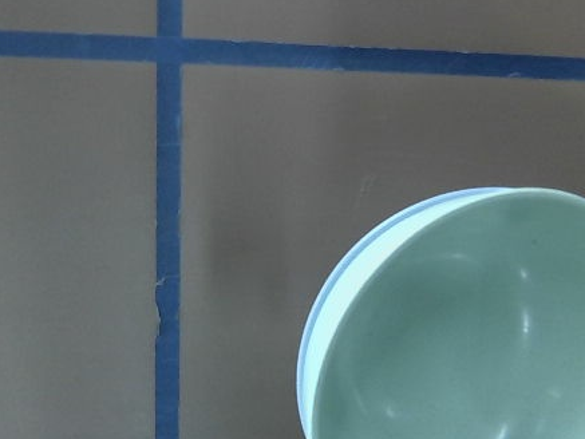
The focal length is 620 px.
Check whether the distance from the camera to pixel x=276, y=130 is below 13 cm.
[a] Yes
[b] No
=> b
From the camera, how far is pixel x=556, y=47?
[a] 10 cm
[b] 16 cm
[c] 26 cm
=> c
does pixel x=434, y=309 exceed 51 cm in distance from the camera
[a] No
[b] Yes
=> a
